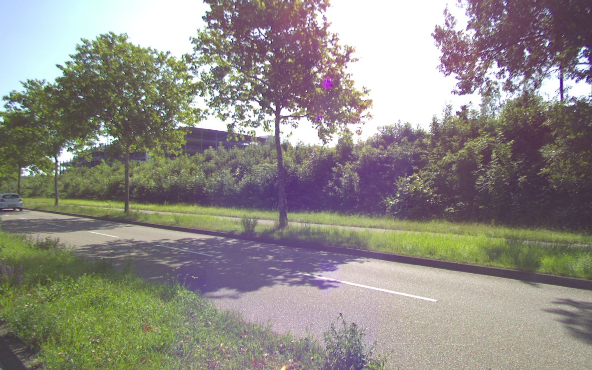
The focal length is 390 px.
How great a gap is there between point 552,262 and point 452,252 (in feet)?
7.17

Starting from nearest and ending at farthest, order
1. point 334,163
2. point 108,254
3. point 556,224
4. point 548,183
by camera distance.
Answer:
point 108,254
point 556,224
point 548,183
point 334,163

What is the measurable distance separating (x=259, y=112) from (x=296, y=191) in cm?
1246

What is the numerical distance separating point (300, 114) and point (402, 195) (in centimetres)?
982

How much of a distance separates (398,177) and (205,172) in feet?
83.4

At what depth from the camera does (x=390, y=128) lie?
31421mm

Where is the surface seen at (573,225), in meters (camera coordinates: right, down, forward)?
(12.17, 1.73, 16.82)

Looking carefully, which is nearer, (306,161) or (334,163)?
(334,163)

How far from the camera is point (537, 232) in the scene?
16084 millimetres

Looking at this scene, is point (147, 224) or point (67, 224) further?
point (67, 224)

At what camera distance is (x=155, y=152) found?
26.1 meters

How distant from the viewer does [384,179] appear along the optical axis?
26558 mm

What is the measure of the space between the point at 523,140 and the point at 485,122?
4475 mm

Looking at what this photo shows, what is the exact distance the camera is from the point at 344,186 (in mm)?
25965

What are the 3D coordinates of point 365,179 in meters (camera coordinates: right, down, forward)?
(4.98, -0.37, 27.79)

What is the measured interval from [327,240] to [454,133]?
801 inches

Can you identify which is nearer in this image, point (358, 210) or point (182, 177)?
point (358, 210)

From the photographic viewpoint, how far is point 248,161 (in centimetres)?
3943

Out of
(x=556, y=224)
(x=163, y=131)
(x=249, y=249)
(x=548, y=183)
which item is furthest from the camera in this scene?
(x=163, y=131)

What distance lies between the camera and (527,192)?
19.3 m

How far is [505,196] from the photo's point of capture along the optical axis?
20024 millimetres

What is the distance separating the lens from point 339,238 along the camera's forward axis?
12.1m

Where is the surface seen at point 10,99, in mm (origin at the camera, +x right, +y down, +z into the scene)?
(-24620, -7159, 33817)
